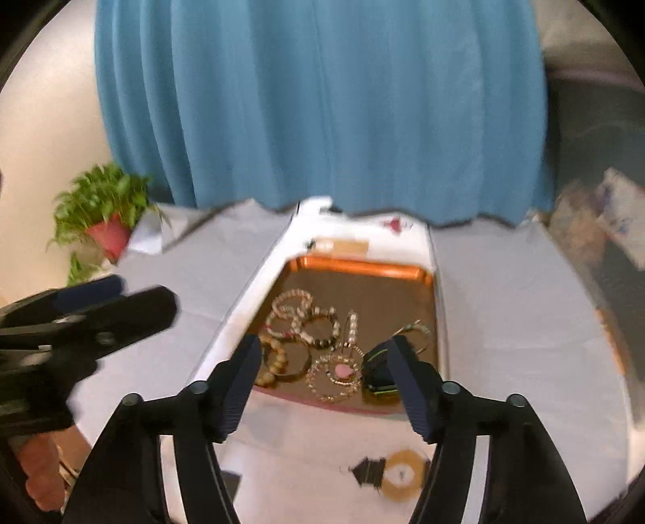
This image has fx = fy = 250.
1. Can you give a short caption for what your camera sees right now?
Gripper reaching toward a tray of jewellery
2. In this image, which is closer: the spot at 281,458 or the copper-coloured tray seen at 355,264?
The spot at 281,458 is closest.
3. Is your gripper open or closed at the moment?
It's open
4. Need depth of the point seen at 369,472 from the camera.
7.1 in from the camera.
5. When you look at this picture and think about how far things are from the camera, which would you say is nearer, the spot at 351,229 or the spot at 340,398?
The spot at 340,398.
6. The spot at 492,306 and the spot at 345,239: which of them is farther from the lens?
That's the spot at 345,239.
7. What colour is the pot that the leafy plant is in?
The plant pot is red.
